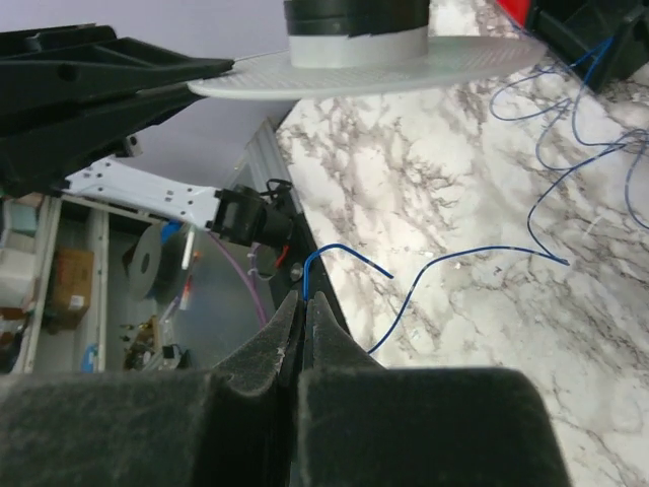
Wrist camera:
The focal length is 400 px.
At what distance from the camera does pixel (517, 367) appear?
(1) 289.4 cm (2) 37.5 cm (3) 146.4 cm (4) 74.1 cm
2
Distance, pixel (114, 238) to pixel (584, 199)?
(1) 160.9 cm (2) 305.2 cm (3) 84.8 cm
2
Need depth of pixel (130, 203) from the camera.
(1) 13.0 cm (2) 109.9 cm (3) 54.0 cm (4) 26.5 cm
3
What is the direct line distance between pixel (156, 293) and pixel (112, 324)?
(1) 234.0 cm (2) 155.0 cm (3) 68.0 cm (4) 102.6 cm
2
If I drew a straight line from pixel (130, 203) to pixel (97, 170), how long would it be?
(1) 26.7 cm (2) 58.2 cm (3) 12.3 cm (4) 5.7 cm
4
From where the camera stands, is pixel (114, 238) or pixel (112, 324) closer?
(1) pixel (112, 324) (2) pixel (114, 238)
1
